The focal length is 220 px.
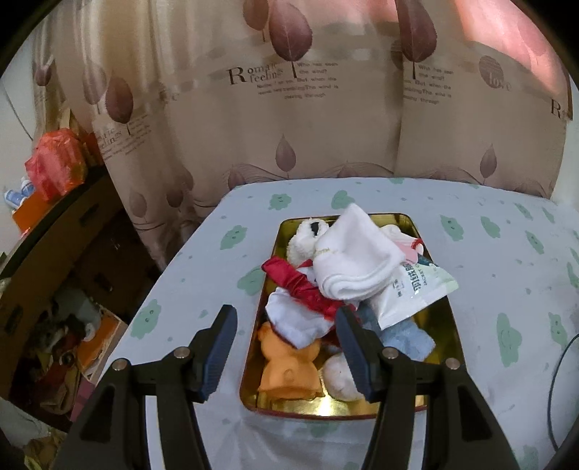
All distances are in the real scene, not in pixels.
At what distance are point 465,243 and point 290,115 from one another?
16.07 inches

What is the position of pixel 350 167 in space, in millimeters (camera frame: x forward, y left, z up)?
(464, -145, 185)

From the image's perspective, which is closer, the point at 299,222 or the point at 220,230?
the point at 299,222

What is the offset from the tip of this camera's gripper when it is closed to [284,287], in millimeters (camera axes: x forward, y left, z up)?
(70, 1, 0)

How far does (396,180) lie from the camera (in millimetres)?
427

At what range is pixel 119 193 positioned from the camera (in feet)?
1.498

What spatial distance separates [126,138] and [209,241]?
1.219ft

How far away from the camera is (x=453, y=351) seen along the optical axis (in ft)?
0.427

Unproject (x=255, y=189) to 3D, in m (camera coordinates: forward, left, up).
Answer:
(0.510, 0.072, 0.142)

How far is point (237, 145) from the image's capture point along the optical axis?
0.484 meters

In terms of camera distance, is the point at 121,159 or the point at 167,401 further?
the point at 121,159

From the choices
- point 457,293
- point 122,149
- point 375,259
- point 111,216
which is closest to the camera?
point 375,259

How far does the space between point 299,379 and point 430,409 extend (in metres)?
0.106

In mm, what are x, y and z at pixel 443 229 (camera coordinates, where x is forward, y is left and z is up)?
(299, -260, 33)

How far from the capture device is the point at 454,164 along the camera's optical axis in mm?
371

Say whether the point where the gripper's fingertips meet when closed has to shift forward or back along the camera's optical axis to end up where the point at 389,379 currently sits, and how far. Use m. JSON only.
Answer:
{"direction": "back", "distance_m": 0.068}

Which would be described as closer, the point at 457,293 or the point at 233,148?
the point at 457,293

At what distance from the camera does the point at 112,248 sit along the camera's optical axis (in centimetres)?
59.6

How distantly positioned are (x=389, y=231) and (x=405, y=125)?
267mm

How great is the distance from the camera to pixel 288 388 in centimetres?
14.4

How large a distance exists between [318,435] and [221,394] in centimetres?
10.0

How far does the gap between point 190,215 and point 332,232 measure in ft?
2.026

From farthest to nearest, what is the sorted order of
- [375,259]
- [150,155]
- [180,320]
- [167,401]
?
[150,155], [180,320], [375,259], [167,401]

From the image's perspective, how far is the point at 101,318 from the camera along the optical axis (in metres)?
0.635

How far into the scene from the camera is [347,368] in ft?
0.488

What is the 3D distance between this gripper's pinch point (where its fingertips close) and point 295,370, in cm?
5.7

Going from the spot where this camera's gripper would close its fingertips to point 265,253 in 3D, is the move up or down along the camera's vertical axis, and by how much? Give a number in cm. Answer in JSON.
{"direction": "up", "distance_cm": 2.9}
